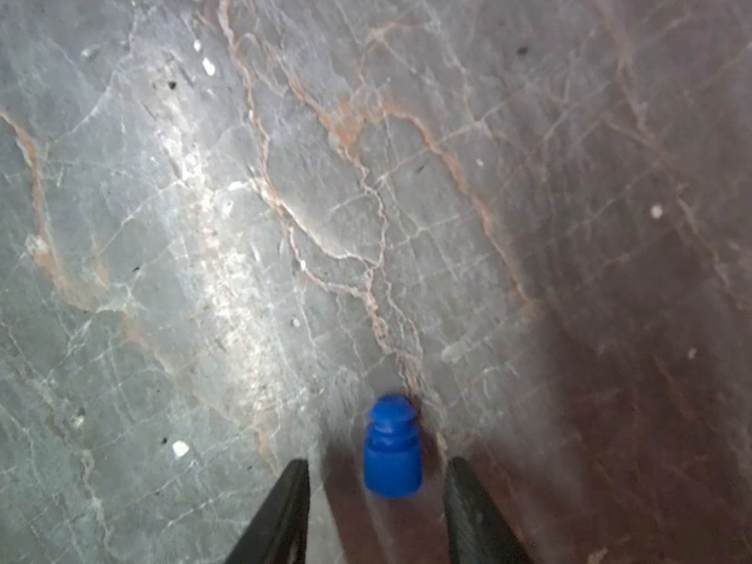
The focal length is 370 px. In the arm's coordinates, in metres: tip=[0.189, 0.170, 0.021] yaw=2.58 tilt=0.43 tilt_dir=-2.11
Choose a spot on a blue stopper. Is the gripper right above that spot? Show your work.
Blue stopper: at (394, 447)
Going straight down, the gripper lands at: (374, 488)
Gap right in the picture ≈ 0.005 m
Gap up in the picture ≈ 0.010 m
Picture right, in the arm's axes = (cos(yaw), sin(yaw)) = (cos(2.58), sin(2.58)) = (-0.846, 0.533)
Picture up, in the arm's axes = (-sin(yaw), cos(yaw)) = (-0.533, -0.846)
Move = gap right * picture right + gap up * picture up = 0.005 * (-0.846, 0.533) + 0.010 * (-0.533, -0.846) = (-0.010, -0.006) m
New position = tip + move = (0.189, 0.170) + (-0.010, -0.006) = (0.179, 0.164) m
Length of the move = sqrt((-0.010)^2 + (-0.006)^2) = 0.012 m
Lined up (within 0.02 m)? 0.012 < 0.02, so yes
